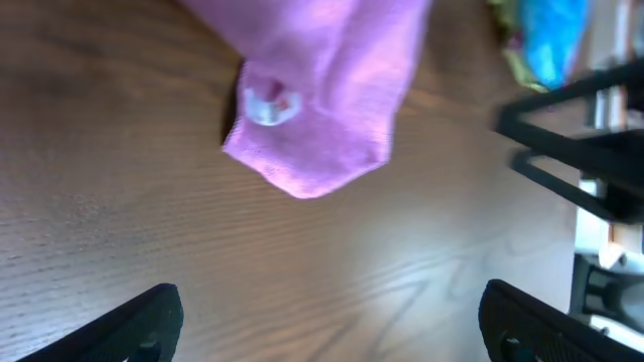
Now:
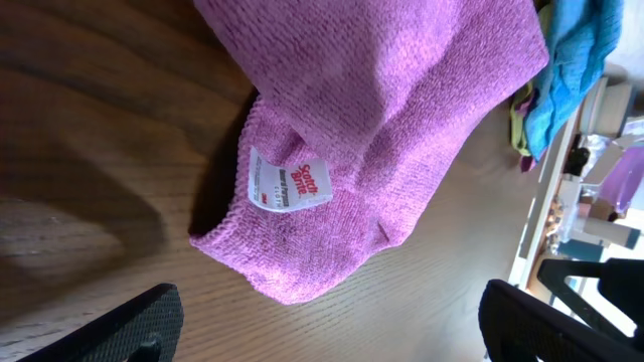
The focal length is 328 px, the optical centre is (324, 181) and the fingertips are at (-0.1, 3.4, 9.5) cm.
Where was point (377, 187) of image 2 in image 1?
[335, 103]
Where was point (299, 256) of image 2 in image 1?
[293, 157]
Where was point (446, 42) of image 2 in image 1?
out of view
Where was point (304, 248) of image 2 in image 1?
[297, 152]
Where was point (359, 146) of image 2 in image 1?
[313, 77]
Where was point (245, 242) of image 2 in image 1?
[251, 140]
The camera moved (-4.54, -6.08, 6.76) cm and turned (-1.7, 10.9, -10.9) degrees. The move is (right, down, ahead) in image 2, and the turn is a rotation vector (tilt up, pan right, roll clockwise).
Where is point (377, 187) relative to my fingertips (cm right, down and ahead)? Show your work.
Same point in image 1: (335, 103)
Lens distortion: small
Corrected for the turn = (335, 103) rotated by (1.7, -10.9, 10.9) degrees = (288, 90)
Disparity in y = 90 - 187 = -97 px
Pixels from centre = 90 - 181 = -91 px
Depth = (focal length * move down - pixels from centre * move ahead) / disparity = (328 * (-6.08) - (-91) * 6.76) / (-97) = (-1994.24 - (-615.16)) / (-97) = -1379.08 / (-97) = 14.2 cm
Right of the camera = (x - centre x) * depth / focal length = (377 - 324) * 14.2 / 328 = 2.3 cm
Down from the camera = (y - centre y) * depth / focal length = (187 - 181) * 14.2 / 328 = 0.3 cm
Offset = (right, down, depth) - fingertips = (2.3, 0.3, 14.2) - (-0.1, 3.4, 9.5) = (2.4, -3.1, 4.7) cm
Would closing now pinch that exact spot? no
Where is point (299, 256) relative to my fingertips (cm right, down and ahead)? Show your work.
Same point in image 1: (293, 157)
Lens distortion: small
Corrected for the turn = (293, 157) rotated by (1.7, -10.9, 10.9) degrees = (235, 134)
Disparity in y = 134 - 256 = -122 px
Pixels from centre = 134 - 181 = -47 px
Depth = (focal length * move down - pixels from centre * move ahead) / disparity = (328 * (-6.08) - (-47) * 6.76) / (-122) = (-1994.24 - (-317.72)) / (-122) = -1676.52 / (-122) = 13.7 cm
Right of the camera = (x - centre x) * depth / focal length = (299 - 324) * 13.7 / 328 = -1.0 cm
Down from the camera = (y - centre y) * depth / focal length = (256 - 181) * 13.7 / 328 = 3.1 cm
Offset = (right, down, depth) - fingertips = (-1.0, 3.1, 13.7) - (-0.1, 3.4, 9.5) = (-0.9, -0.3, 4.2) cm
Would closing now pinch that exact spot? no
